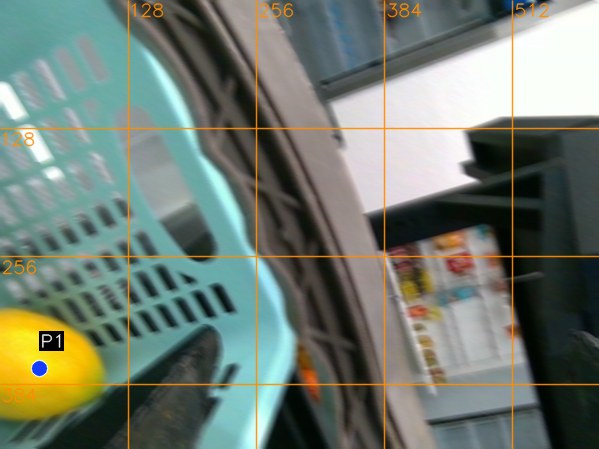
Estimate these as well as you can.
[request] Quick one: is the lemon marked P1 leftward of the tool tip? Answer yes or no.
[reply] Yes
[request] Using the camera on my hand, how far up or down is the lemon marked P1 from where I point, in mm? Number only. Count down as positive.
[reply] +124
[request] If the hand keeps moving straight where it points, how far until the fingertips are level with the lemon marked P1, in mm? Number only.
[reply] 115
